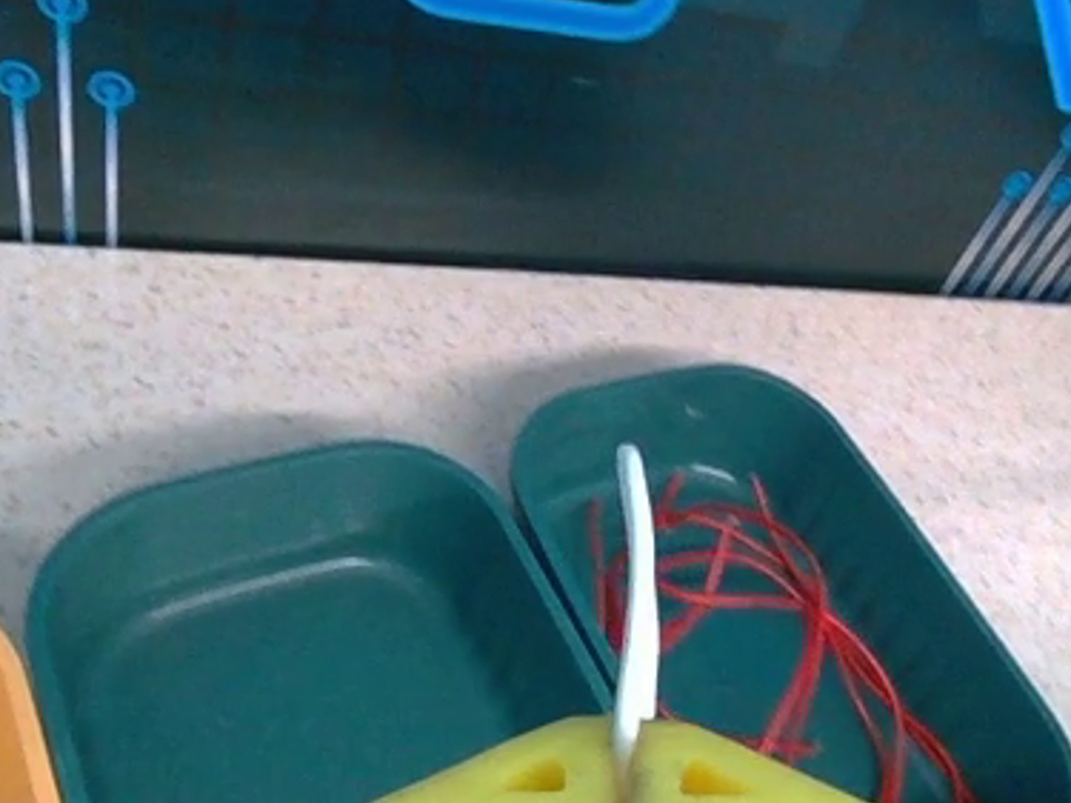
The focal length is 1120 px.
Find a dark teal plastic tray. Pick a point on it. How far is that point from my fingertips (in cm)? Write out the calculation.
Where the fingertips would meet: at (623, 787), depth ≈ 9.3 cm
Dark teal plastic tray: at (269, 644), depth ≈ 41.5 cm
Forward = object depth - fingertip depth = 41.5 - 9.3 = 32.2 cm
Right of the fingertips ≈ -12.8 cm
Down from the fingertips ≈ 6.5 cm
Total distance = sqrt(forward^2 + right^2 + down^2) = sqrt(32.2^2 + (-12.8)^2 + 6.5^2) = 35.3 cm
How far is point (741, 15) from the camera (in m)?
0.531
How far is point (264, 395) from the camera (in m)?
0.499
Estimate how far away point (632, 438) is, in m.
0.506
